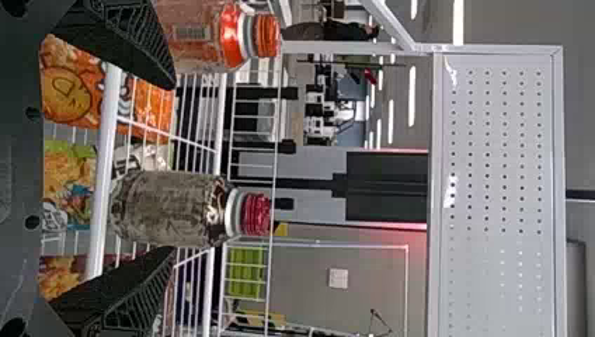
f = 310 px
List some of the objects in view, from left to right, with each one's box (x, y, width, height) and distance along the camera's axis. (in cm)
- bottle with red cap: [108, 171, 163, 76]; 24.9 cm
- bottle with orange cap: [154, 0, 125, 73]; 25.6 cm
- white perforated metal panel: [429, 55, 130, 282]; 44.9 cm

